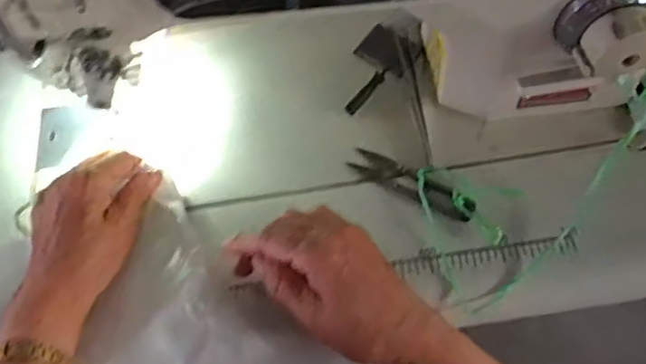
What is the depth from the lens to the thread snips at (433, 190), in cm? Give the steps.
Edges: (346, 162), (470, 219)
Actual size across the line of sight ≈ 9.9 cm
Apparent size = √((470 - 346)² + (219 - 162)²) = 136 px
Focal length ≈ 630 px
Depth = focal length · actual size / apparent size = 630 · 9.9 / 136 = 45.9 cm
